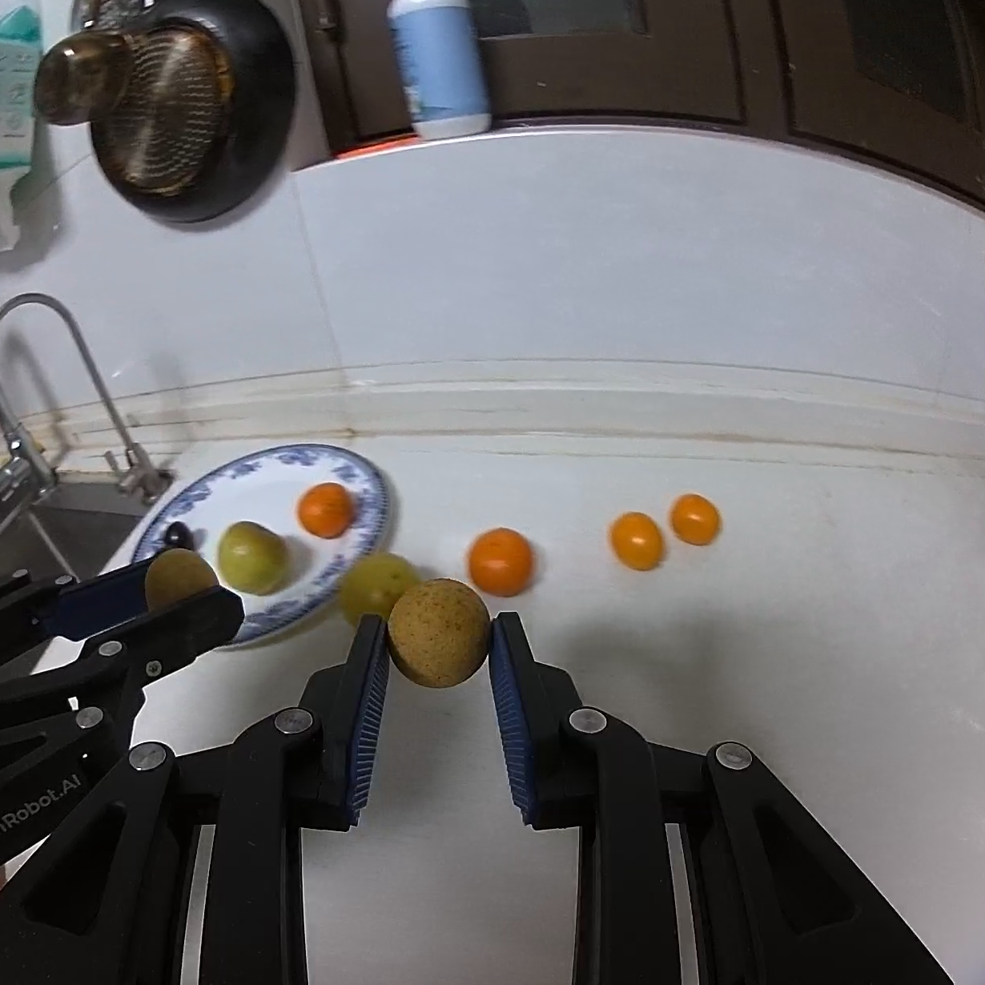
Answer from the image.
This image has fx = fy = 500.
**Question:** Cropping slivers off the image's upper edge, which object is lost sooner, the faucet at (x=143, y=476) or the yellow-green fruit at (x=437, y=625)?
**Answer:** the faucet

**Question:** In a re-render with exponential distance fog, which would show weaker contrast, the faucet or the tiny orange at (x=500, y=560)?
**Answer:** the faucet

**Question:** Imagine walking toward the camera from a point far beyond both objects along its line of sight. Which would you reach second, the tiny orange at (x=500, y=560) or the yellow-green fruit at (x=437, y=625)?
**Answer:** the yellow-green fruit

**Question:** In a selfie-style mirrored version of this photo, is the faucet on the left side?
**Answer:** no

**Question:** If a tool sweeps the tiny orange at (x=500, y=560) rightward in the camera image, does the tiny orange at (x=500, y=560) get closer to the faucet?
**Answer:** no

**Question:** To focus on the yellow-green fruit at (x=437, y=625) instead of the faucet, should a photographer set the lens farther or nearer?
**Answer:** nearer

